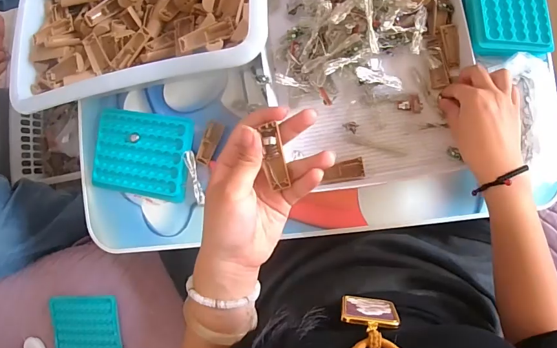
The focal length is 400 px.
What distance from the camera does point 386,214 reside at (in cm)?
41.6

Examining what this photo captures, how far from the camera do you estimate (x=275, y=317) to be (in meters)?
0.281

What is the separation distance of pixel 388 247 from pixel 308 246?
3.49 inches

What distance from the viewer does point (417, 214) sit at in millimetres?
410

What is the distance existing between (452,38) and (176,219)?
37.1 cm

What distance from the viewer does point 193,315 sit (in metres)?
0.315

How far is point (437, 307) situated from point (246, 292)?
0.182m

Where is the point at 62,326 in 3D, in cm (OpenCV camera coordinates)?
(-35.2, 22.4, 52.6)

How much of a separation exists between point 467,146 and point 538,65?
0.602 ft

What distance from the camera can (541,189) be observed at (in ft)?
1.241

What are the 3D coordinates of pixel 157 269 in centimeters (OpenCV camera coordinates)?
(-18.3, 13.5, 55.7)

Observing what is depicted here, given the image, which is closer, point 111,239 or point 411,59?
point 411,59

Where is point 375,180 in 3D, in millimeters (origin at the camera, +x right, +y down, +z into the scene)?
(101, 7, 408)

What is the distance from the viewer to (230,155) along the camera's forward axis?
11.66 inches

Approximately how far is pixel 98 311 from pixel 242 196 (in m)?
0.400

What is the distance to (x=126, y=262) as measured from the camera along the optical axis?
0.560 metres

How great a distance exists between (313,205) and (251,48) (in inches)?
7.14

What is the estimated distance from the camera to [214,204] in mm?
283

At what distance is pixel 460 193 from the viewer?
40.0 cm
